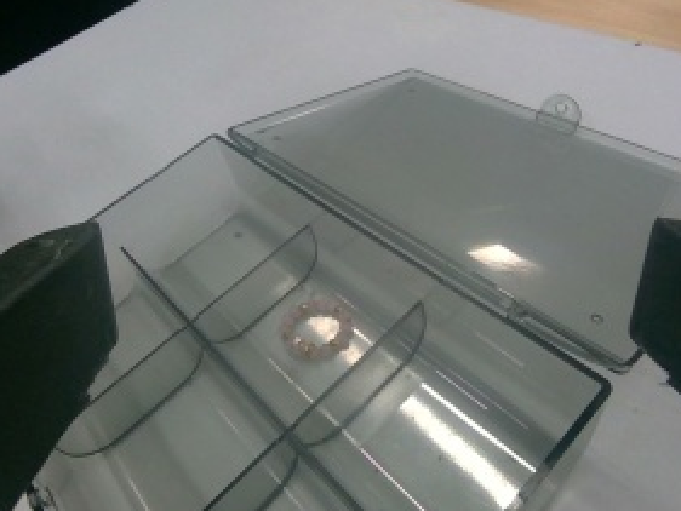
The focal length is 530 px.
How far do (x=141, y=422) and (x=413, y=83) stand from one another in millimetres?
223

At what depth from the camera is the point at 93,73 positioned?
1.296ft

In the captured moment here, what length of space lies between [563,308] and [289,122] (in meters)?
0.181

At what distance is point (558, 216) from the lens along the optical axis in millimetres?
217

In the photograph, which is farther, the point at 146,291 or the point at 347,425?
the point at 146,291

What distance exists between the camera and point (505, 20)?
320mm

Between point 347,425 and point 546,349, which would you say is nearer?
point 546,349

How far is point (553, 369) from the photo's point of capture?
0.451ft

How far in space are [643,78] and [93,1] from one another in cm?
58.5

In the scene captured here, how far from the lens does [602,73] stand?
0.268 metres

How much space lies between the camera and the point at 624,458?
6.15 inches

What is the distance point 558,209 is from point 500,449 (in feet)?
0.345

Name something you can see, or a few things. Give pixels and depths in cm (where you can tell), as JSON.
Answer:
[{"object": "box", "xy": [185, 194], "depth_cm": 23.2}, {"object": "bead ring", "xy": [313, 325]}]

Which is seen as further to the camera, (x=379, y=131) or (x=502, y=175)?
(x=379, y=131)

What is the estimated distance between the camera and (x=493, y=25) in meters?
0.320

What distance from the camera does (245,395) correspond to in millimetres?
193

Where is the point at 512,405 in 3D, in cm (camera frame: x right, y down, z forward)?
(5.5, 4.8, 17.1)

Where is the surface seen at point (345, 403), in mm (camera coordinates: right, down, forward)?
(2, 48, 173)
